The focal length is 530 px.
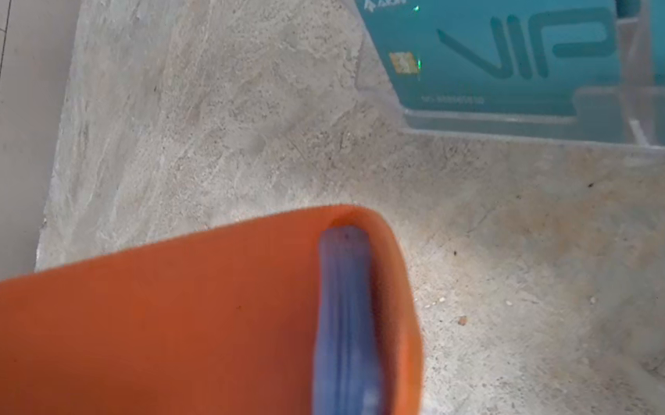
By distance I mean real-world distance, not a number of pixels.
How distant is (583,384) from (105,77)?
0.459m

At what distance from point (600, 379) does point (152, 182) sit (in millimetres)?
330

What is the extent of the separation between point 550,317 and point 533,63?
76 millimetres

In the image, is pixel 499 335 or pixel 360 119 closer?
pixel 499 335

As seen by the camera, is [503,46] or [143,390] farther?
[503,46]

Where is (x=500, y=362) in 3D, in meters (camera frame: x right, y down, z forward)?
(0.061, 0.053, 0.183)

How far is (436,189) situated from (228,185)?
5.94 inches

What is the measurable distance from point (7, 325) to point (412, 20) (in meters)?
0.153

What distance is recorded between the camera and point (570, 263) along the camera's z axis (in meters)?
0.175

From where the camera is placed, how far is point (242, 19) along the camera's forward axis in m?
0.348

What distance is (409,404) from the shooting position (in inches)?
2.49

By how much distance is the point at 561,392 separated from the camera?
0.166 metres

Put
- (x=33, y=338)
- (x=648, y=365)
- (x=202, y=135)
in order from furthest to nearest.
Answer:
(x=202, y=135)
(x=648, y=365)
(x=33, y=338)

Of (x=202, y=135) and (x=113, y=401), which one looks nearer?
(x=113, y=401)

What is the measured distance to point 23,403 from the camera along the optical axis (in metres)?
0.083

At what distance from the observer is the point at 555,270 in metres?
0.178

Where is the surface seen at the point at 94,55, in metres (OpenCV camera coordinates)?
(-0.217, -0.122, 0.519)

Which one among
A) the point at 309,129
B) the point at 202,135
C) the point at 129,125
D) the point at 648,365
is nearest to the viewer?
the point at 648,365

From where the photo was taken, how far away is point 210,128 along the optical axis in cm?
35.3

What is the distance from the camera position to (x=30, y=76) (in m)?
0.597

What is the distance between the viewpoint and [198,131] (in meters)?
0.365

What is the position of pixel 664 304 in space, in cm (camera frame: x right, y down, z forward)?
(9.8, 2.8, 15.3)

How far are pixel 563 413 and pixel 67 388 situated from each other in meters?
0.149
